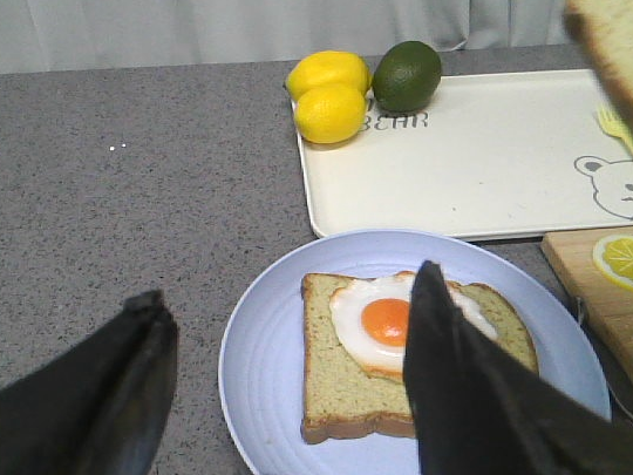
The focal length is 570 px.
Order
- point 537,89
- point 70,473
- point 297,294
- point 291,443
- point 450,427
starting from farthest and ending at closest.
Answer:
point 537,89
point 297,294
point 291,443
point 450,427
point 70,473

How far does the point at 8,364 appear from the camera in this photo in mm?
382

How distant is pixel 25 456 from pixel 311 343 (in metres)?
0.305

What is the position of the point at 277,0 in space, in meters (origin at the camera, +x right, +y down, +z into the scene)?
(-0.046, -0.280, 0.667)

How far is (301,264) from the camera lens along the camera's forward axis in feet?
1.351

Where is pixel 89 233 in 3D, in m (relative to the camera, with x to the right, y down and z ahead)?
(-0.188, -0.003, 0.476)

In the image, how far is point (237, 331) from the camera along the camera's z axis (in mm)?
370

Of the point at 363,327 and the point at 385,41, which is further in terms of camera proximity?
the point at 385,41

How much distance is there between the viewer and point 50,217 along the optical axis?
0.490 metres

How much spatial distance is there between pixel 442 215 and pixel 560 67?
34.1cm

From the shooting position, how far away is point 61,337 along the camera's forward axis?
0.398 meters

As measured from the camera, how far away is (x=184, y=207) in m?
0.501

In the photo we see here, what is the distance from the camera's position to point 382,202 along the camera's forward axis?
0.503 metres

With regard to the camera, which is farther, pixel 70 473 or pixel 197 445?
pixel 197 445

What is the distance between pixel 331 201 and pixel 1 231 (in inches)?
10.95

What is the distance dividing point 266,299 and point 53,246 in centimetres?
19.5

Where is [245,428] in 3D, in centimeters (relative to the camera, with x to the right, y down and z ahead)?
(-3.9, 10.5, 32.5)

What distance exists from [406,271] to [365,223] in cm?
8.5

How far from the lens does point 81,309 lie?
41.6cm

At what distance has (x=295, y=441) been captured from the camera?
1.106 feet

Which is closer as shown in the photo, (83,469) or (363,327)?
(83,469)

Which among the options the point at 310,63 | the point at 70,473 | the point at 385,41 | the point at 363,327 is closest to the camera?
the point at 70,473

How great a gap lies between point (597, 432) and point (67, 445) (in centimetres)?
6.5
